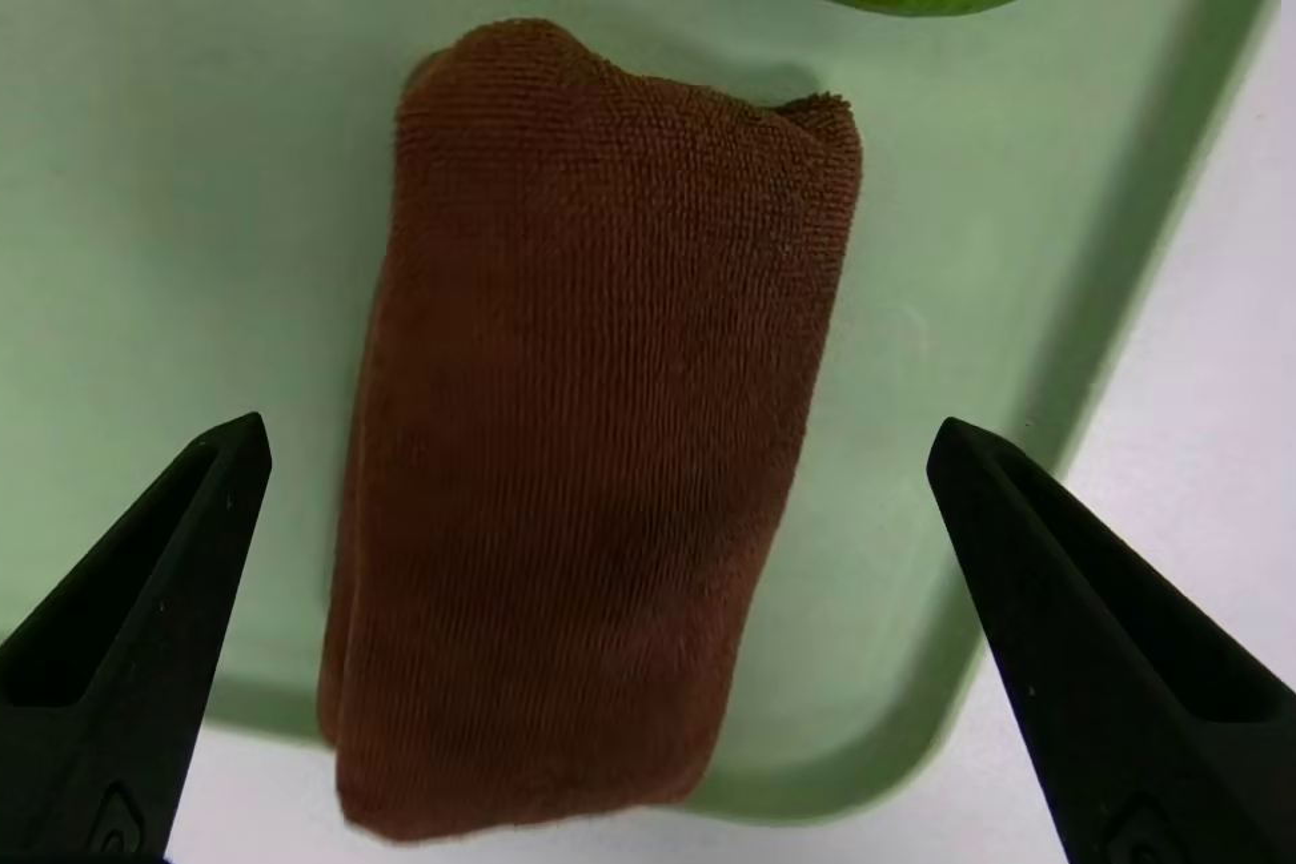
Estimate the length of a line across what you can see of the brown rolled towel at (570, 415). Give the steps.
Actual span ≈ 12.9 cm
Edges: (478, 830), (645, 78)
Span in the image = √((645 - 478)² + (830 - 78)²) = 770 px
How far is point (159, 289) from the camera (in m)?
0.175
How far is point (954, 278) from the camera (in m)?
0.167
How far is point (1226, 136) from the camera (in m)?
0.158
